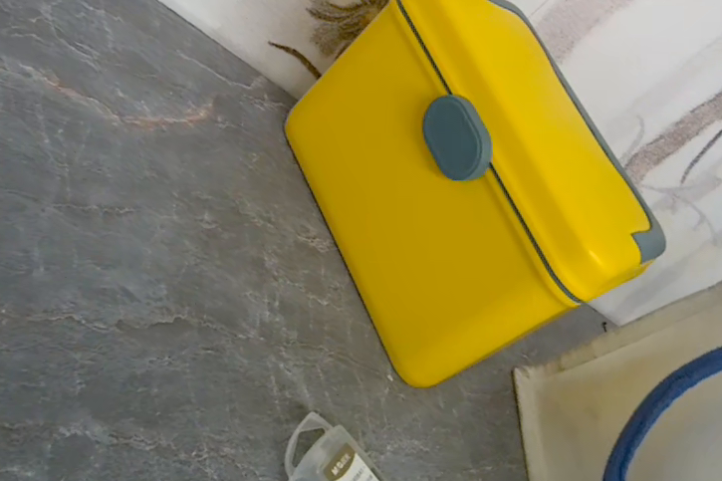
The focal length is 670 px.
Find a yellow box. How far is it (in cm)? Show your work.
Pixel: (488, 216)
Opposite edges: (376, 18), (541, 323)
Size in the image = sqrt((541 - 376)**2 + (323 - 18)**2) = 347 px
True size ~ 19.5 cm
Depth = focal length * true size / size in the image = 670 * 19.5 / 347 = 37.7 cm
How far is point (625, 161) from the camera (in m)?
0.640
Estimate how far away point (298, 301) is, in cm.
38.7
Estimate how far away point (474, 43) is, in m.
0.380
